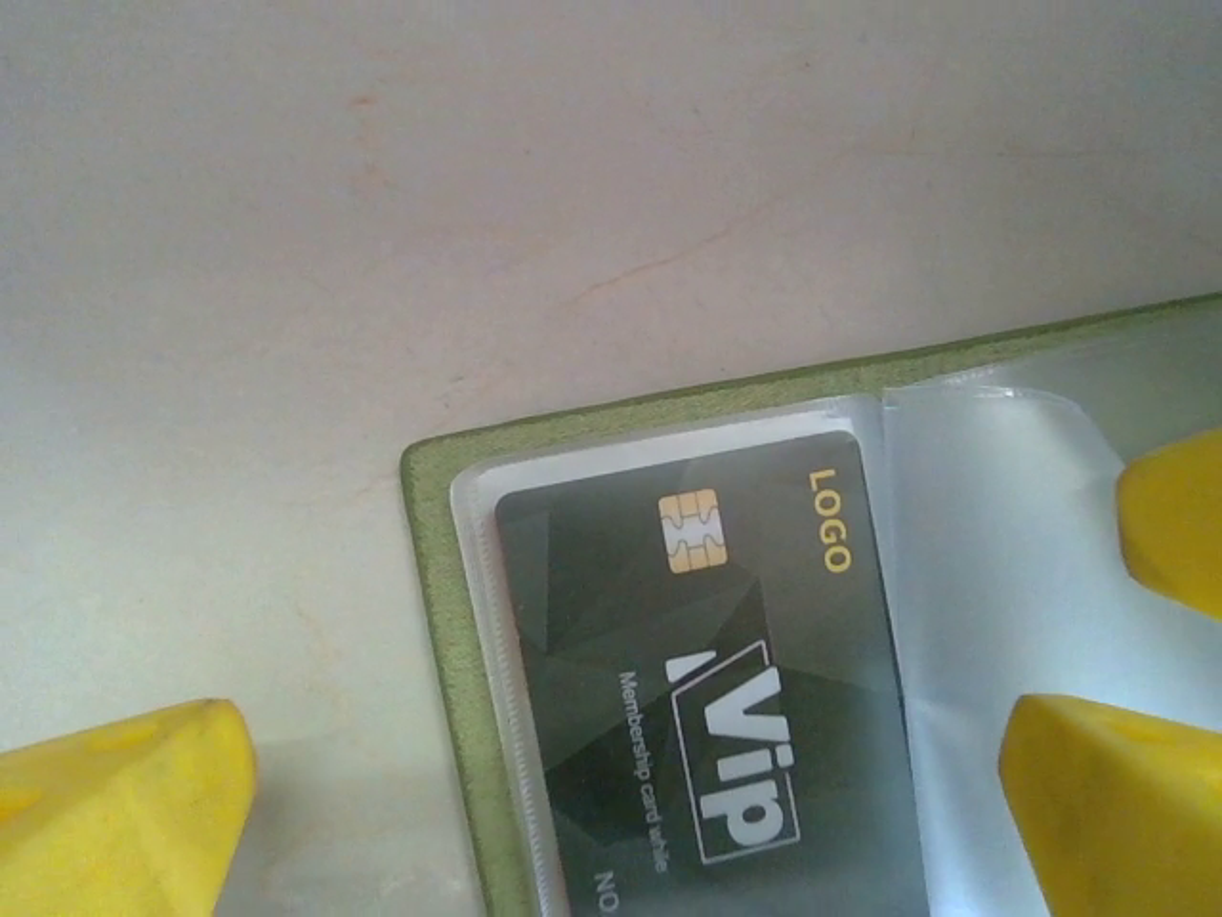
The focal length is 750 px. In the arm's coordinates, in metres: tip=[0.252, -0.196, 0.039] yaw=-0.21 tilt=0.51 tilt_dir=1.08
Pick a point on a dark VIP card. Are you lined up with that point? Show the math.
Dark VIP card: at (705, 688)
Where the gripper would land: (606, 697)
Error right in the image: about 0.015 m
Error up in the image: about 0.000 m
Image right, in the arm's axes = (cos(yaw), sin(yaw)) = (cos(-0.21), sin(-0.21)) = (0.978, -0.208)
Image up, in the arm's axes = (-sin(yaw), cos(yaw)) = (0.208, 0.978)
Move = error right * image right + error up * image up = 0.015 * (0.978, -0.208) + 0.000 * (0.208, 0.978) = (0.015, -0.003) m
Target = tip + move = (0.252, -0.196) + (0.015, -0.003) = (0.267, -0.199) m
Length of the move = sqrt(0.015^2 + (-0.003)^2) = 0.015 m
Lined up (within 0.02 m)? 0.015 < 0.02, so yes
